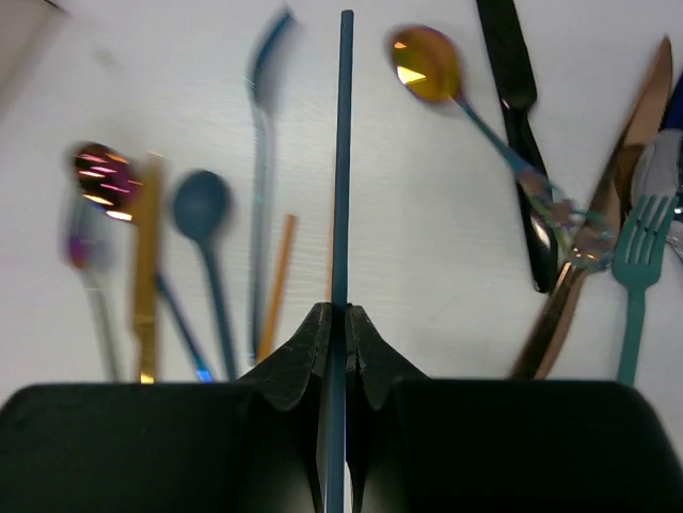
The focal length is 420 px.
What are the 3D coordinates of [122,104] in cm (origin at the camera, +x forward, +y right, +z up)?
(27.6, -14.3, 10.0)

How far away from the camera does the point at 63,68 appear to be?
0.28m

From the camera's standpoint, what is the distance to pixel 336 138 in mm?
243

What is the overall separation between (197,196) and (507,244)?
18.4 centimetres

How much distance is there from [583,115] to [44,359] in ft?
1.25

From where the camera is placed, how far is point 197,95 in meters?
0.26

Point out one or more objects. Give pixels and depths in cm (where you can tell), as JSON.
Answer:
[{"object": "copper knife", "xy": [630, 128], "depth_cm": 21.0}, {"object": "blue chopstick", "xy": [344, 160]}, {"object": "teal fork", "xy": [640, 246], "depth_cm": 21.2}, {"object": "black knife", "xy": [512, 75], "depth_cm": 22.0}, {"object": "gold spoon", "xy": [422, 59], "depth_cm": 21.7}]

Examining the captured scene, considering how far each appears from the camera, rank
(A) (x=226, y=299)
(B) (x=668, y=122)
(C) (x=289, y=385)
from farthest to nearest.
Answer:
1. (A) (x=226, y=299)
2. (B) (x=668, y=122)
3. (C) (x=289, y=385)

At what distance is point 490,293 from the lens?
233mm

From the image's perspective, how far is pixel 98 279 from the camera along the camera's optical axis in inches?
11.33

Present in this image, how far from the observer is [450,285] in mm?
238

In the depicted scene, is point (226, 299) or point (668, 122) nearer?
point (668, 122)

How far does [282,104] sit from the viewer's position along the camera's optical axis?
253 mm

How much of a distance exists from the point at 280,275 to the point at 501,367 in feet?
0.46

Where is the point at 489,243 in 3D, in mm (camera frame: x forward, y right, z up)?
(232, 84, 7)

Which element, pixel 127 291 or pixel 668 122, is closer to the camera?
pixel 668 122

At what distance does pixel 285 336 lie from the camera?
0.855 ft

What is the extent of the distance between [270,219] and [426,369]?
12.8 centimetres
